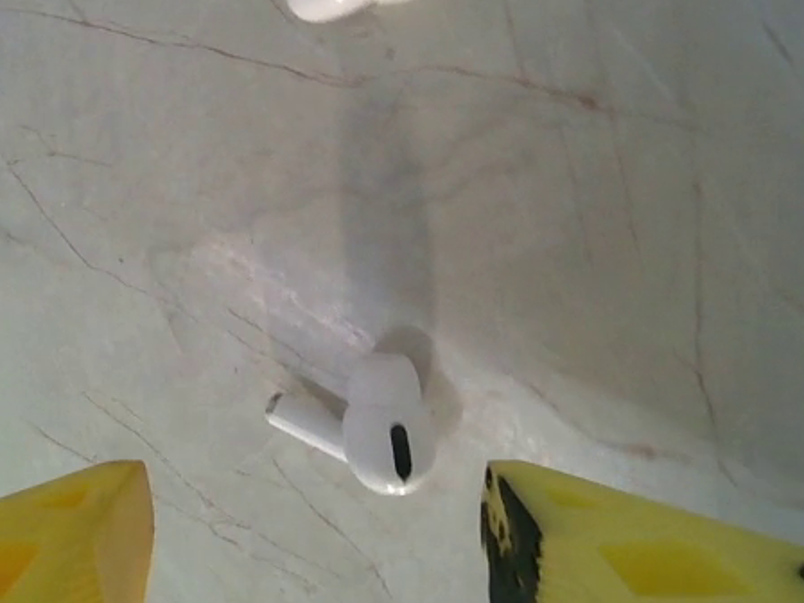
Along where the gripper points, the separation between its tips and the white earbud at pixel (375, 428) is 0.9 inches.
